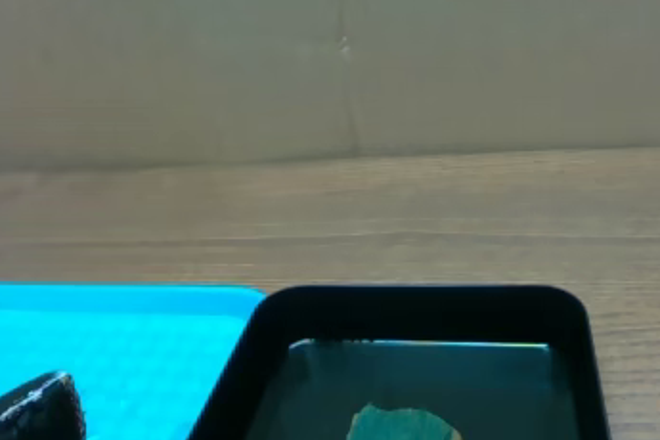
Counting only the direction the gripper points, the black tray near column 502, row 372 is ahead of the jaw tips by 7.9 in.
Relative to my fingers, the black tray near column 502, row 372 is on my right.
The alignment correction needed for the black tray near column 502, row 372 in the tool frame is 2.7 in to the right and 6.7 in down.
